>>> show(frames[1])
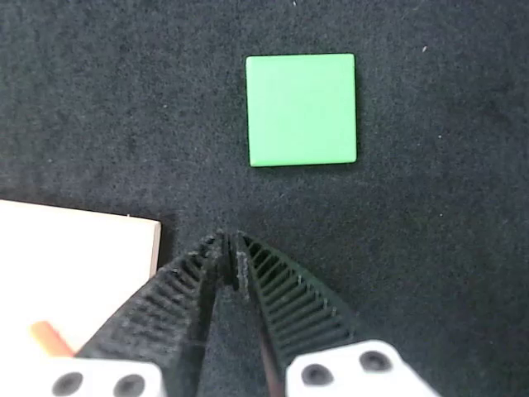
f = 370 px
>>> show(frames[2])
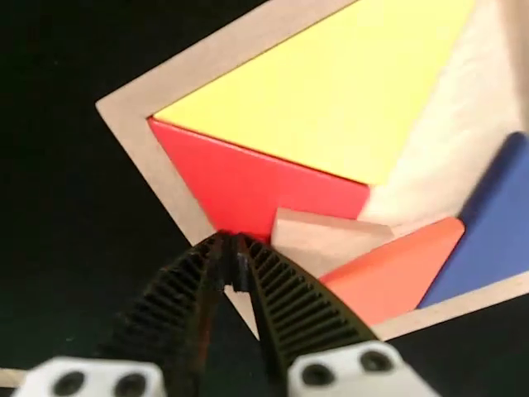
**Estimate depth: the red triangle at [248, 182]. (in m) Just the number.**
0.123

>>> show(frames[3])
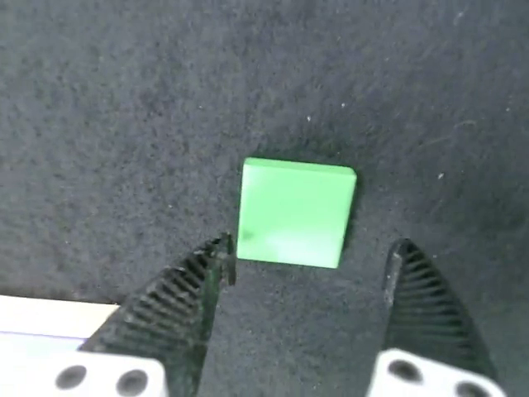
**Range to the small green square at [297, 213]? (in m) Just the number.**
0.127

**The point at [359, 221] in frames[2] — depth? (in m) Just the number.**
0.132

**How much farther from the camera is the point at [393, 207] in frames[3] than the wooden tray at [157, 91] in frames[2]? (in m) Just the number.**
0.024

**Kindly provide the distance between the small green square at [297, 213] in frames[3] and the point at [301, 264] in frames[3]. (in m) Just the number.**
0.021

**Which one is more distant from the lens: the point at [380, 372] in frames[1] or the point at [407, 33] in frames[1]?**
point at [407, 33] in frames[1]

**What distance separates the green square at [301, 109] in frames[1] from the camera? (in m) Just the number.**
0.124

